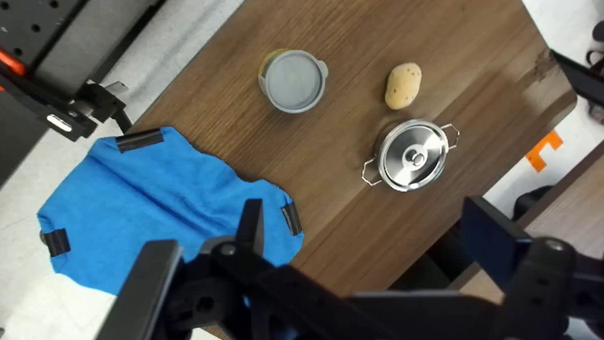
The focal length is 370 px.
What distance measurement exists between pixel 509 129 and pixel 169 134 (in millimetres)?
470

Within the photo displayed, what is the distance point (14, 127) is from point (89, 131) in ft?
0.265

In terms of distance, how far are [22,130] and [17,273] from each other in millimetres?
1156

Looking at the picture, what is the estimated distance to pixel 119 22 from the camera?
33.1 cm

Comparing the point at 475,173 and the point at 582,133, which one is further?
the point at 582,133

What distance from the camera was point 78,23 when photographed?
32.3cm

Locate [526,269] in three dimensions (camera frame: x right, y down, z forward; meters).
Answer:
(0.059, 0.026, 0.096)

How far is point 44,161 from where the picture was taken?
1.077 meters

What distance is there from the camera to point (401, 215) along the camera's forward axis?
0.546 meters

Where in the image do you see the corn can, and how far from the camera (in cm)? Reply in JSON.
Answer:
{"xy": [294, 83], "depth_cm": 39.7}

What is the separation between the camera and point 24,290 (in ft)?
4.060

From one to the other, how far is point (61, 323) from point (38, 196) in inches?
19.74

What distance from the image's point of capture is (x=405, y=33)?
453mm

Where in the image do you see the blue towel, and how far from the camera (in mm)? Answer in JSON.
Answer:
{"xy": [132, 221], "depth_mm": 461}

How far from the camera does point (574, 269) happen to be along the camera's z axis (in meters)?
0.103

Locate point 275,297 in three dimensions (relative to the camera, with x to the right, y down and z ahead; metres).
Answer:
(-0.006, 0.030, 0.086)

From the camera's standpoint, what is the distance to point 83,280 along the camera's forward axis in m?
0.476

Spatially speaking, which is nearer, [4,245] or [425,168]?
[425,168]

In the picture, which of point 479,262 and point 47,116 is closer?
point 479,262
